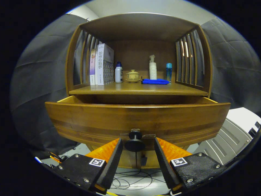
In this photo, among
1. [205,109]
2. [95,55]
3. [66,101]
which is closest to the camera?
[205,109]

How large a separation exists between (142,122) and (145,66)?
51.1 cm

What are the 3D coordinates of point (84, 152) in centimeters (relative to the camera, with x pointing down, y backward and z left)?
(57.5, -60.0, 44.8)

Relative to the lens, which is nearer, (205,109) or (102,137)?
(205,109)

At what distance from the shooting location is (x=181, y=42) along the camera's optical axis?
370 mm

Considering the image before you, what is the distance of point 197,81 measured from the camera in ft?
1.025

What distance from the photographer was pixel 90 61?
1.336 feet

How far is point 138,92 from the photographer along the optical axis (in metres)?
0.266

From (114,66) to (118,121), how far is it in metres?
0.523

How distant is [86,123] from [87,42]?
1.512 ft

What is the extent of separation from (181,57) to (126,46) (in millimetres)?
371

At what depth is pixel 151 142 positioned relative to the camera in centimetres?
14.9

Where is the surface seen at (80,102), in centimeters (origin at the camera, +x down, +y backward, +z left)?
(2.0, -32.9, 21.1)

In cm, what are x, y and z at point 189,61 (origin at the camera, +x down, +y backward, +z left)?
(-21.4, -33.9, -28.8)

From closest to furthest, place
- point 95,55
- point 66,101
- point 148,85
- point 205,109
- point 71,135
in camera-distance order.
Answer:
1. point 205,109
2. point 71,135
3. point 66,101
4. point 148,85
5. point 95,55

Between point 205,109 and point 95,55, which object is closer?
point 205,109

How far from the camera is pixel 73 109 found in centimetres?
14.6

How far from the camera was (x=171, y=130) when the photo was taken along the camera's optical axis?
13.9cm

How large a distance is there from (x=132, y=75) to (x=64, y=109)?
382 millimetres

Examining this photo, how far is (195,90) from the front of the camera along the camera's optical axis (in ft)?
0.910

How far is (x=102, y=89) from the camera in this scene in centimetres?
31.3

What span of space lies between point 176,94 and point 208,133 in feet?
0.554

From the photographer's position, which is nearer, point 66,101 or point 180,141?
point 180,141
